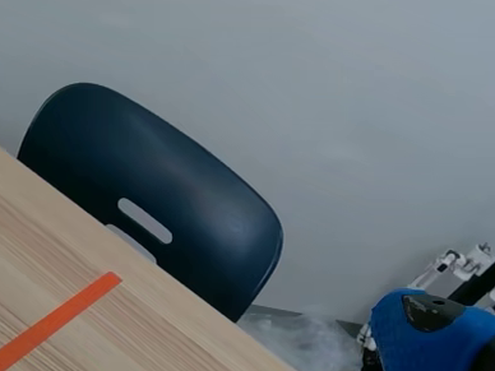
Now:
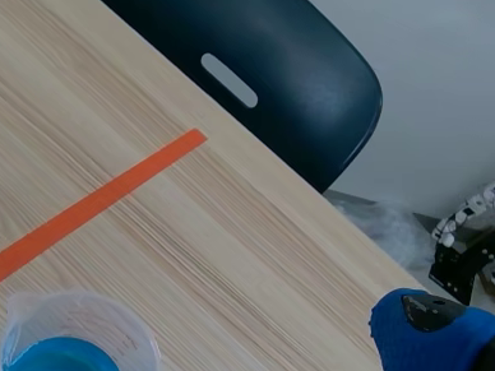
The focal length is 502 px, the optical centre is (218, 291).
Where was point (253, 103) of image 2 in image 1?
[168, 240]
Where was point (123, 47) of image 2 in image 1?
[39, 201]
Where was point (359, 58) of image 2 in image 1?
[258, 198]
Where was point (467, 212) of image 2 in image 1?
hidden
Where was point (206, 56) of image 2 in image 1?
[121, 200]
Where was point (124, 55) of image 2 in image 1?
[41, 208]
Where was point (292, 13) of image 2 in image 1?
[196, 163]
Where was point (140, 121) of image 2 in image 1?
[56, 269]
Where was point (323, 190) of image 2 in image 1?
[237, 319]
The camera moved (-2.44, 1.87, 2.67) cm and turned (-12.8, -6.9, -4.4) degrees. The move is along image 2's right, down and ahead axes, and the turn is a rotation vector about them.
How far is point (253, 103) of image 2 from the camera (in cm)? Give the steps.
Same point in image 1: (168, 240)
Lens distortion: small
Without the rotation = (168, 240) rotated by (12.8, 6.9, 4.4) degrees = (237, 121)
Parallax in y = 121 - 103 = 18 px
Pixels from centre = 121 - 291 = -170 px
Depth = (focal length * move down - pixels from centre * move ahead) / parallax = (502 * 1.87 - (-170) * 2.67) / 18 = (938.74 - (-453.9)) / 18 = 1392.64 / 18 = 77.4 cm
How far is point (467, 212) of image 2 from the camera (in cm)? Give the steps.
Same point in image 1: hidden, so can't triangulate
Depth ~ 172.4 cm
